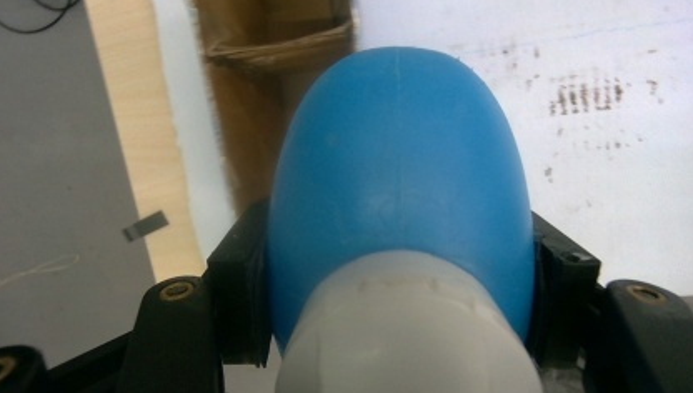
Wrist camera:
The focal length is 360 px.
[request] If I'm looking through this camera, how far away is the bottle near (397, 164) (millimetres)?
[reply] 73 mm
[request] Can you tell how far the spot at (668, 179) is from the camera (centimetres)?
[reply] 38.7 cm
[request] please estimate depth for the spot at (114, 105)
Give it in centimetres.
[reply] 43.3 cm
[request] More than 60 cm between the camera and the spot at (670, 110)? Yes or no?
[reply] No
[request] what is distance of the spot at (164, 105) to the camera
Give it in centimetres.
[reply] 42.3 cm
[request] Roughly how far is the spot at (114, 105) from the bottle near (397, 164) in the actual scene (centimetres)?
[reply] 47.4 cm
